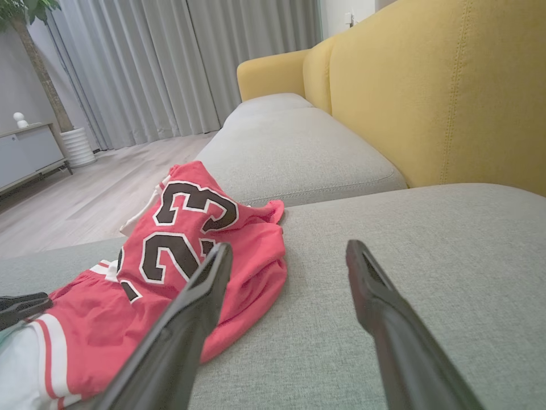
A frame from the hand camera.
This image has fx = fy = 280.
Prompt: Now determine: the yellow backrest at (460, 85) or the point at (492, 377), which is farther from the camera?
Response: the yellow backrest at (460, 85)

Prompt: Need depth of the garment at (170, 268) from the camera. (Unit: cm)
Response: 21.0 centimetres

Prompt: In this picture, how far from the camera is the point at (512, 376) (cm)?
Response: 14.5 centimetres

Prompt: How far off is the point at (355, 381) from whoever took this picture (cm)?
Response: 15.8 centimetres

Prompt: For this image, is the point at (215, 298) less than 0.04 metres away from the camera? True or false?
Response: false

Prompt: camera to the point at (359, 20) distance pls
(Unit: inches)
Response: 70.9 inches

